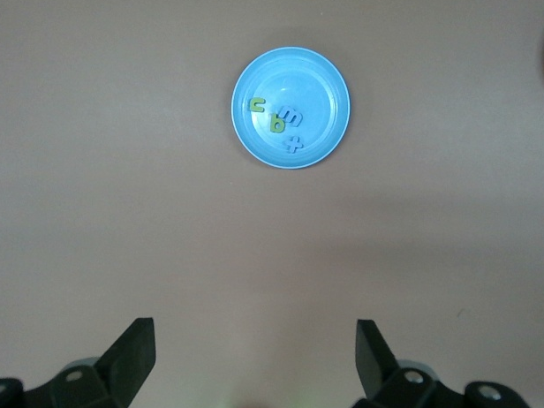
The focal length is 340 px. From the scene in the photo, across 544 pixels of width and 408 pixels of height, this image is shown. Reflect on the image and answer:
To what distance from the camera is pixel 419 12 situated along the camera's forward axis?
568 millimetres

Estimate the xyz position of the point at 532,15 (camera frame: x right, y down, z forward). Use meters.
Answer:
(0.430, -0.311, 0.561)

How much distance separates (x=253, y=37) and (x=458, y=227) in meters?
0.499

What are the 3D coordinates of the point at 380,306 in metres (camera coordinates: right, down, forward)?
(0.208, 0.196, 0.649)

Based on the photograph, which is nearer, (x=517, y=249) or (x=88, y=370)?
(x=88, y=370)

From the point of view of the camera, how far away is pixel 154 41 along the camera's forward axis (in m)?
0.594

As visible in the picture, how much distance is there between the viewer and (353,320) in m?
0.656

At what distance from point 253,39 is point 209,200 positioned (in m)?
0.290

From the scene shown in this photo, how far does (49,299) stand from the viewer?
67.8 centimetres

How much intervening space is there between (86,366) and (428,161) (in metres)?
0.612

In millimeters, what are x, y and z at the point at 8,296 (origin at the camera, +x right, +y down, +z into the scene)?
(-525, 184, 680)

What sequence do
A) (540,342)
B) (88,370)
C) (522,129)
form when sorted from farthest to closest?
(540,342)
(522,129)
(88,370)

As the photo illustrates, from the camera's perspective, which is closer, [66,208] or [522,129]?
[522,129]

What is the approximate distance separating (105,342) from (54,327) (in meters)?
0.107

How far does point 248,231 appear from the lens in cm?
63.8

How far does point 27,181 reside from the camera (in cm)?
64.2

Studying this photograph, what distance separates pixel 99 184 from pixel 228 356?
0.416m

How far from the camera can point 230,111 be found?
607mm

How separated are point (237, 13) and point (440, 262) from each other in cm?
57.3

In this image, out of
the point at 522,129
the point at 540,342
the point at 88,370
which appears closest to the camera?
the point at 88,370

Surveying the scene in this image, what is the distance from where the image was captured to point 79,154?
24.82 inches

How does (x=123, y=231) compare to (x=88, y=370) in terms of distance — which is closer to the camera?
(x=88, y=370)

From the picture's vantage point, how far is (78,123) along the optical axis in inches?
24.48
